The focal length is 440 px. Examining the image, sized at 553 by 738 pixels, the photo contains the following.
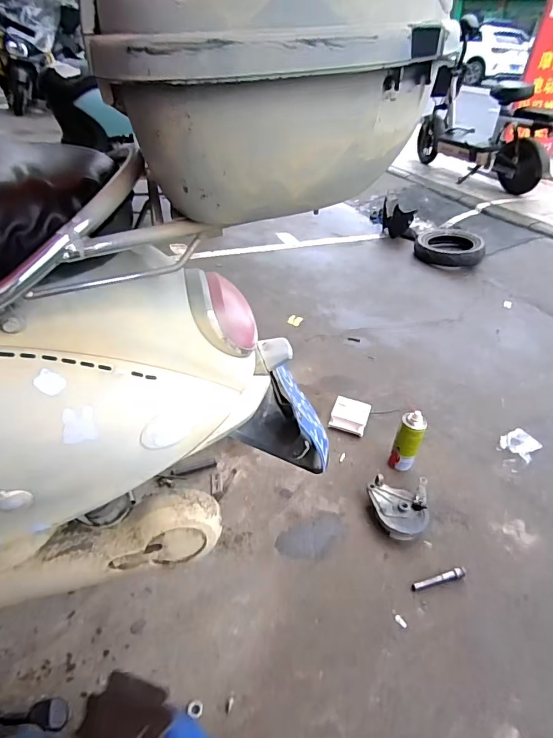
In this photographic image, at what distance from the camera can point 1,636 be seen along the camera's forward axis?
784mm

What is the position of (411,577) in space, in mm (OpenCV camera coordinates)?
(286, 443, 944)

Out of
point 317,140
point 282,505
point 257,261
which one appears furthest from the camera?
point 257,261

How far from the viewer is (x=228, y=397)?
0.569m

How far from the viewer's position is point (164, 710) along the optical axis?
1.103ft

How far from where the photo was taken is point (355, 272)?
2210 millimetres

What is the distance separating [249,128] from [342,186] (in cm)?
10.1

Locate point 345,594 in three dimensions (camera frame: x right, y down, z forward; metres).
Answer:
(0.141, 0.461, 0.907)

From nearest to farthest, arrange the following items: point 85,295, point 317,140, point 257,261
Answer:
point 317,140, point 85,295, point 257,261

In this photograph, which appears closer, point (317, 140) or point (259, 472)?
point (317, 140)

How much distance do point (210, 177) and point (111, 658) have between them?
81.5 centimetres

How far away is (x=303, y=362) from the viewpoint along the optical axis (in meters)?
1.587

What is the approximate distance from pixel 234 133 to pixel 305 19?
7.9 centimetres

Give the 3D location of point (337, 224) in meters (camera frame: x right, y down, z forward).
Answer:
(0.349, -0.822, 2.538)

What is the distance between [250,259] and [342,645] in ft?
5.994

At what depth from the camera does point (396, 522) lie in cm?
102.9

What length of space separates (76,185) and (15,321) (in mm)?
131

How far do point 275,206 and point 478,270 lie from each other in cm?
225.7

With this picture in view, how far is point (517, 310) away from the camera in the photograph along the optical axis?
1.925 meters

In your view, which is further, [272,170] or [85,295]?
[85,295]

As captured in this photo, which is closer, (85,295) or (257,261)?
(85,295)

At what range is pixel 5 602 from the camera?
583 mm

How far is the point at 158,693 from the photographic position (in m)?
0.344
